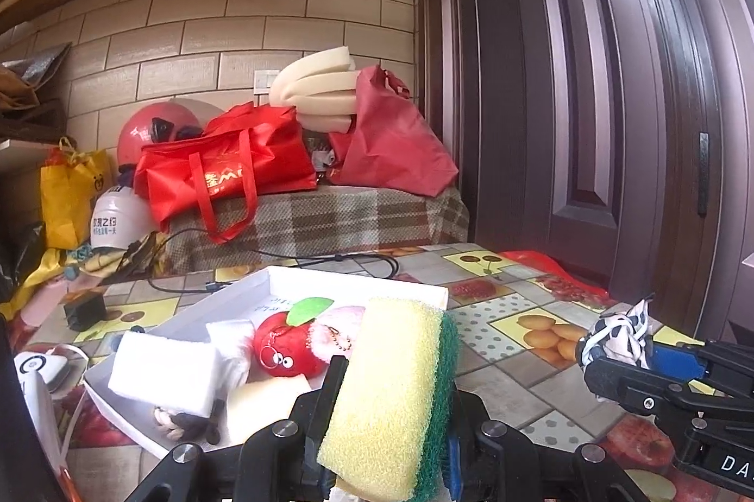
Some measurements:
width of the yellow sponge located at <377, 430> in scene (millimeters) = 23
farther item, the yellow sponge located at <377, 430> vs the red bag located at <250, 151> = red bag
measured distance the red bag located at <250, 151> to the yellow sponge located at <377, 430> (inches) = 26.3
